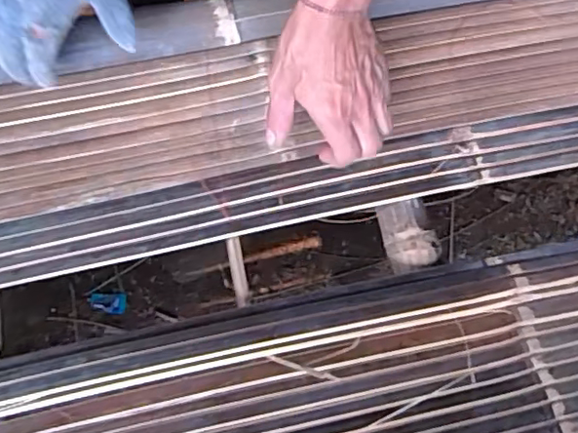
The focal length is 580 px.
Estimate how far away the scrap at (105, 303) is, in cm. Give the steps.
Edge pixels: (88, 302), (127, 301)
Real span ≈ 5.5 cm
Span in the image = √((127 - 88)² + (302 - 301)²) = 39 px
Depth = focal length · real span / span in the image = 580 · 5.5 / 39 = 81.8 cm
